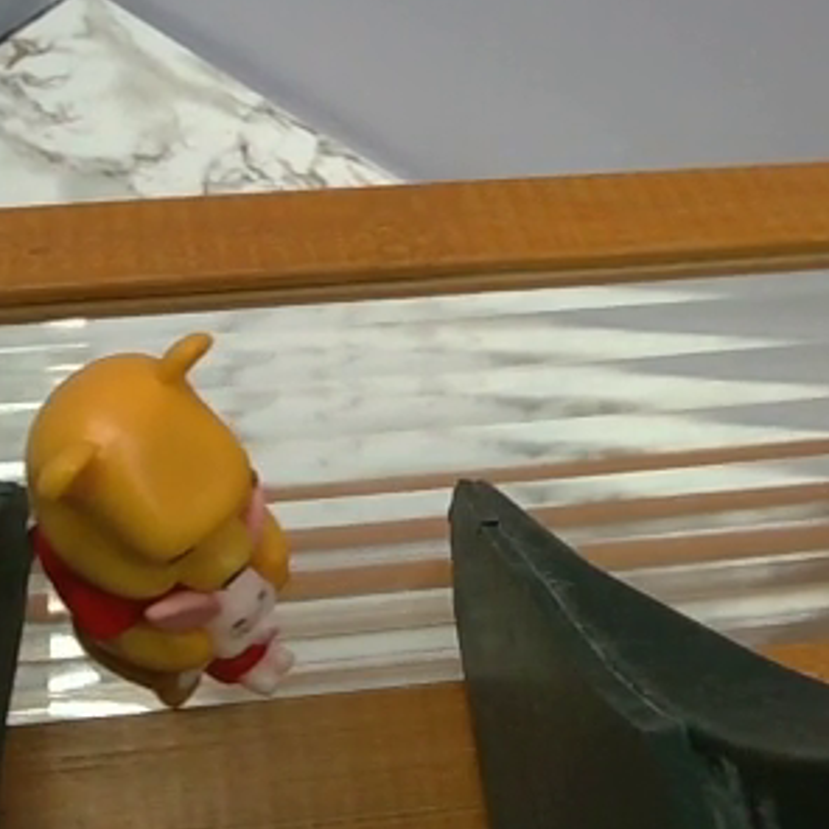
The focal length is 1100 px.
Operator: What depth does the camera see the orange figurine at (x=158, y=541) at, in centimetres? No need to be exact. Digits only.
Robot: 11
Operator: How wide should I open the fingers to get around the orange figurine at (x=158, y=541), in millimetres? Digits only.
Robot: 27
